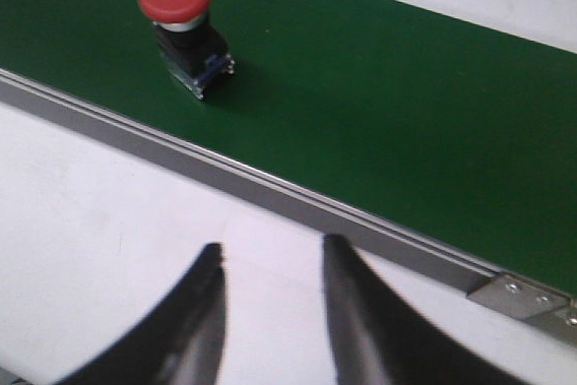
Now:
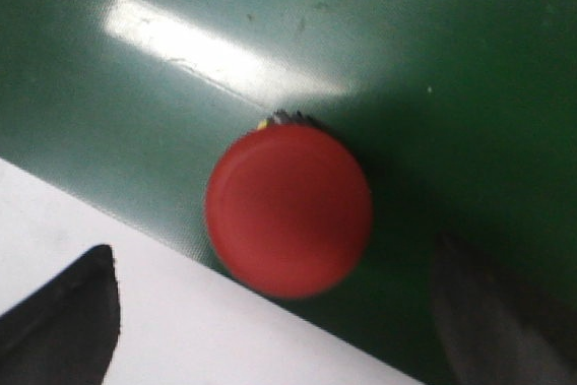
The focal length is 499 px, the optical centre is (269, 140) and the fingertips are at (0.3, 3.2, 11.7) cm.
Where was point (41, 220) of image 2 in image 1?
[89, 206]
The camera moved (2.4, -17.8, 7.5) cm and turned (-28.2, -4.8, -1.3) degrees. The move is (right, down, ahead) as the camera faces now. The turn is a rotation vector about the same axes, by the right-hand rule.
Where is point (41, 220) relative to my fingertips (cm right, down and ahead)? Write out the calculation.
In image 1: (89, 206)
Lens distortion: small
Without the rotation = (89, 206) rotated by (28.2, 4.8, 1.3) degrees = (128, -51)
Shift in y = -51 - 220 = -271 px
Pixels from centre = -51 - 140 = -191 px
Depth = (focal length * move down - pixels from centre * move ahead) / shift = (499 * (-17.8) - (-191) * 7.5) / (-271) = (-8882.2 - (-1432.5)) / (-271) = -7449.7 / (-271) = 27.5 cm
Right of the camera = (x - centre x) * depth / focal length = (41 - 269) * 27.5 / 499 = -12.6 cm
Down from the camera = (y - centre y) * depth / focal length = (220 - 140) * 27.5 / 499 = 4.4 cm
From the fingertips = (right, down, depth) - fingertips = (-12.6, 4.4, 27.5) - (0.3, 3.2, 11.7) = (-12.9, 1.2, 15.8) cm
Between the fingers? no
